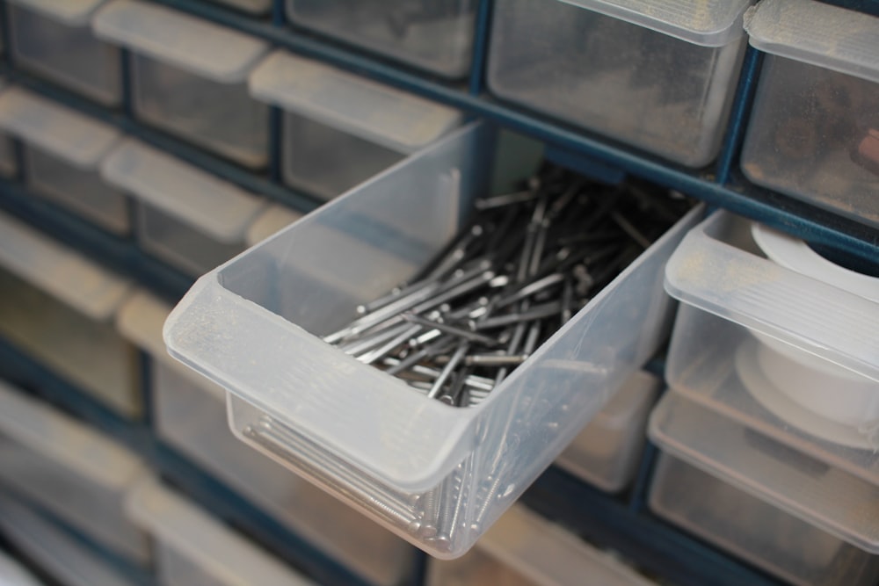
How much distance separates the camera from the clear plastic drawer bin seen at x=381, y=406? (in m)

Roughly 0.243m.

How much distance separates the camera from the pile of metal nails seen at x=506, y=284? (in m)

Roughly 0.309m.

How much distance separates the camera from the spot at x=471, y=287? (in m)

Roughly 0.303m.

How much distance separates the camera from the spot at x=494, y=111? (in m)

Roughly 0.307m.

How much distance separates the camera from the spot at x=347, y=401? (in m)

Roughly 0.245m.

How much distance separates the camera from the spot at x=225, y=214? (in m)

Roughly 0.353m.

